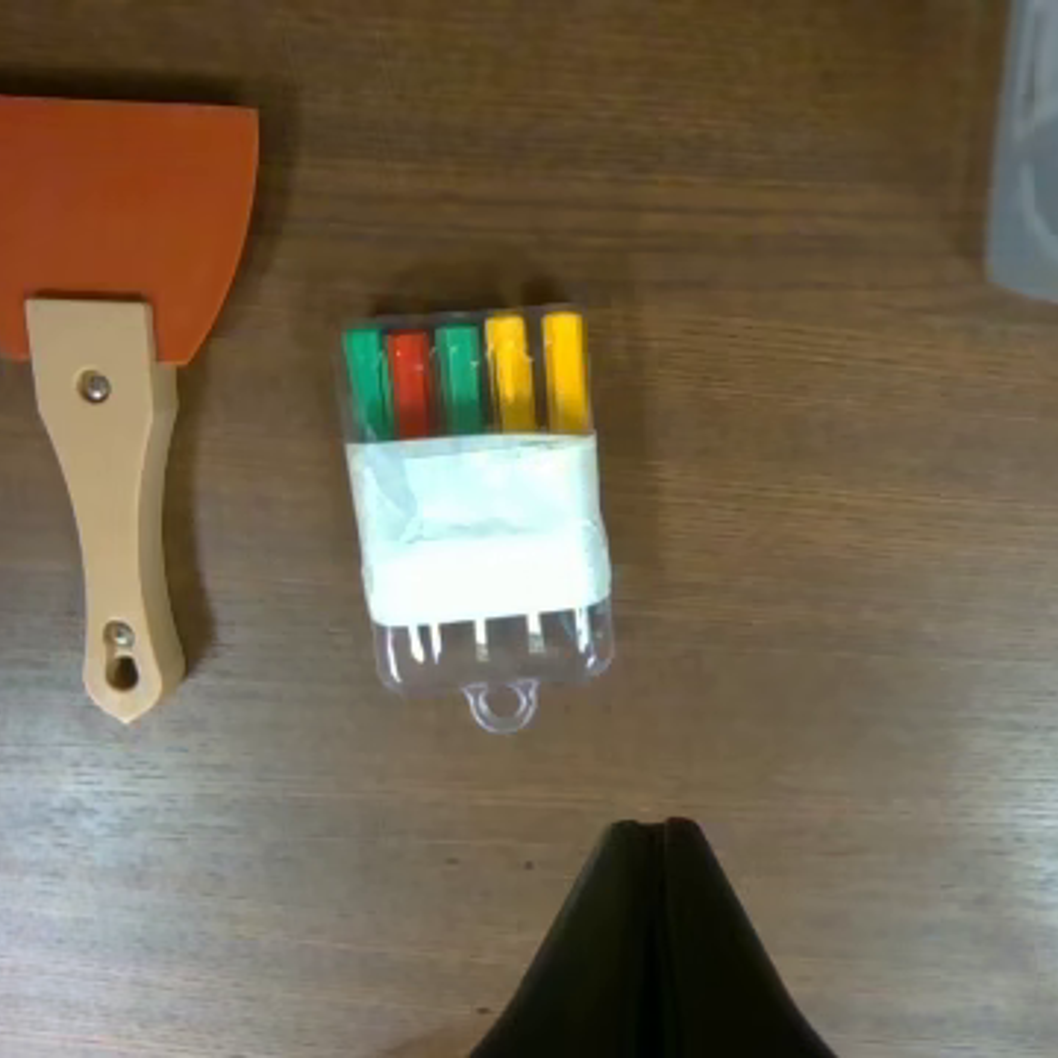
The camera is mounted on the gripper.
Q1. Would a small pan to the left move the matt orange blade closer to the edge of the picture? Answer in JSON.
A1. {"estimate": "no"}

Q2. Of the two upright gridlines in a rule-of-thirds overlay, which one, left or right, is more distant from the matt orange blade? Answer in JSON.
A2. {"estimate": "right"}

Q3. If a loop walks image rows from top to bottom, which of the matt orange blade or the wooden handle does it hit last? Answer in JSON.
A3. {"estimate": "the wooden handle"}

